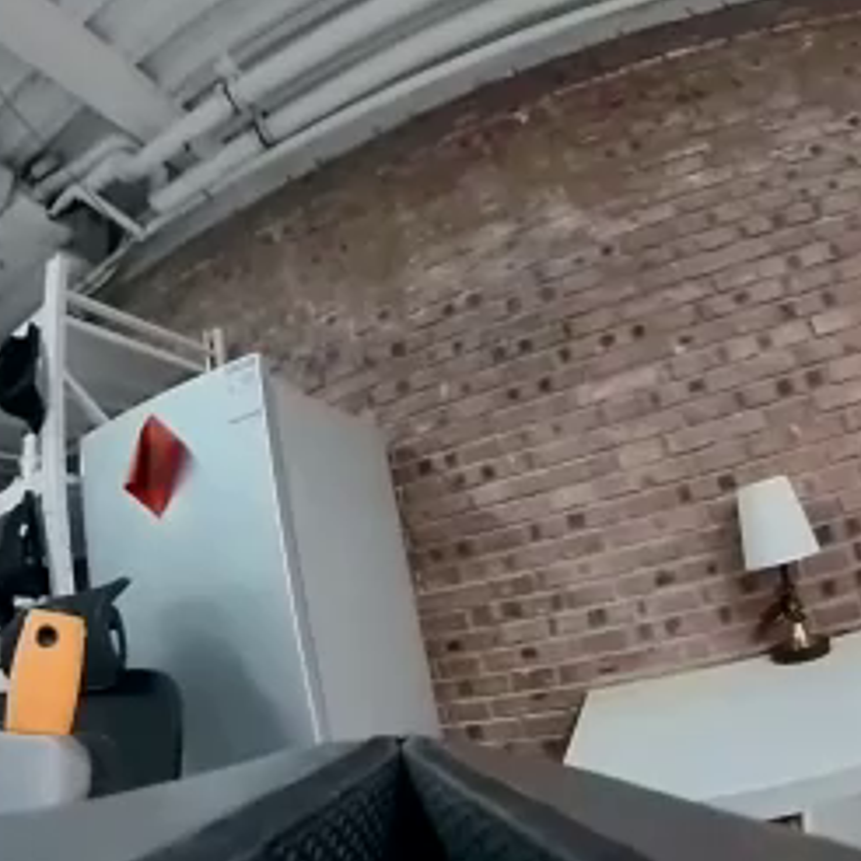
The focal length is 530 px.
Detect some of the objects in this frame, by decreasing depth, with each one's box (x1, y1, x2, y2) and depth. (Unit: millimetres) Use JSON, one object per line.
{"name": "table lamp", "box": [735, 476, 830, 665], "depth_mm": 962}
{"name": "white refrigerator", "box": [80, 357, 438, 774], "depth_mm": 842}

